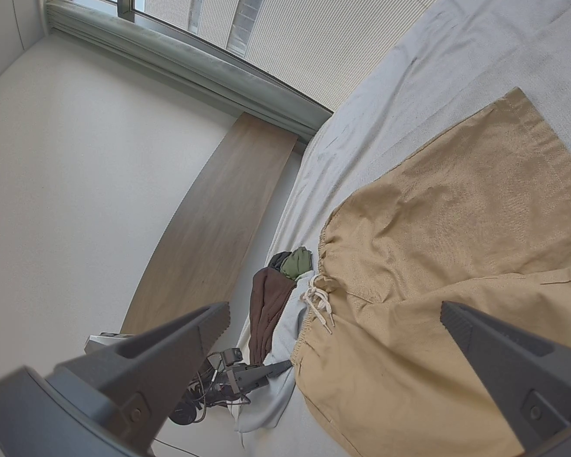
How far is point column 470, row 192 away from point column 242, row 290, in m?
It comes to 0.994 m.

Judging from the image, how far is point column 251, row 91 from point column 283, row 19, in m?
~0.426 m

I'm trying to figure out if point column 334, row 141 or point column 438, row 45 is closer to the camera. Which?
The closer one is point column 438, row 45.

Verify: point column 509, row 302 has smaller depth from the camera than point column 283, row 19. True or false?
True

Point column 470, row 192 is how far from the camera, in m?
Depth: 0.191 m.

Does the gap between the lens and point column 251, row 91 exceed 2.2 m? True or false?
False

